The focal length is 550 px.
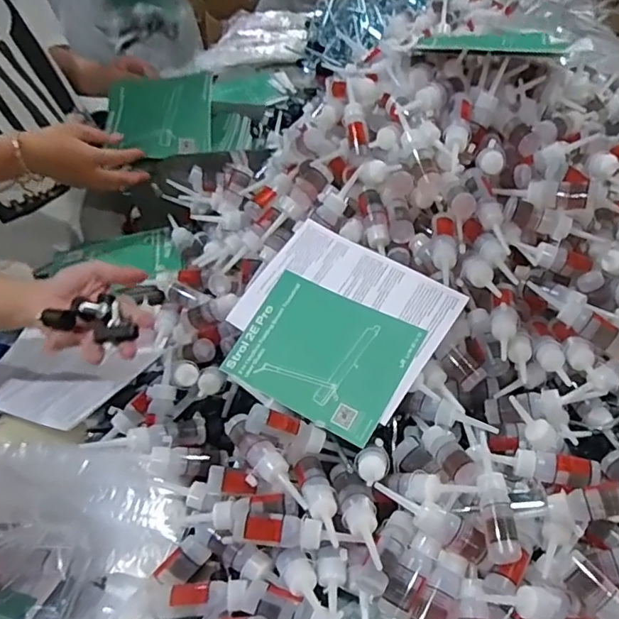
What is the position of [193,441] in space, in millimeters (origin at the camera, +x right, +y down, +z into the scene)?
(-113, 136, 563)

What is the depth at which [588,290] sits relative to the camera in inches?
21.14

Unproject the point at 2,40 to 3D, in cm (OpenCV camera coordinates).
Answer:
(-41.3, -36.3, 88.1)

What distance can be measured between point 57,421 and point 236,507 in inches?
10.16

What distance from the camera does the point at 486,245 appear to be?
56.2 cm

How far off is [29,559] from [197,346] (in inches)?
10.16

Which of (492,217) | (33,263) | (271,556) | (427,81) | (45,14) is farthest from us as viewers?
(45,14)

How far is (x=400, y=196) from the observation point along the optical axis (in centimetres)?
61.0

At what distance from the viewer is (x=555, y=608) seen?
0.357 metres

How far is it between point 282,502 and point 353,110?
18.29 inches

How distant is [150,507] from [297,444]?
0.512 feet

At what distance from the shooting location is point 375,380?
0.504m

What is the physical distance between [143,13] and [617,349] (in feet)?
4.355

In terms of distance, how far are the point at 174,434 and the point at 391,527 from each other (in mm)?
245

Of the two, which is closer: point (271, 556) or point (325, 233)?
point (271, 556)

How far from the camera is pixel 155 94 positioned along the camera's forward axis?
0.874 m

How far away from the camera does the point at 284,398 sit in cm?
53.6

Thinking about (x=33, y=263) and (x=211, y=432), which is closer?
(x=211, y=432)

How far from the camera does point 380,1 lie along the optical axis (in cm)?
116.8

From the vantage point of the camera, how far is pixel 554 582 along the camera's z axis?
15.15 inches

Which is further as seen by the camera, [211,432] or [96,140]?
[96,140]

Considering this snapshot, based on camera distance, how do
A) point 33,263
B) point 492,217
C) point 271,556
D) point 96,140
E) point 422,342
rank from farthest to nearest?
point 33,263, point 96,140, point 492,217, point 422,342, point 271,556

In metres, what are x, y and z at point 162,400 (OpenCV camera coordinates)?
(-0.150, 0.100, 0.601)
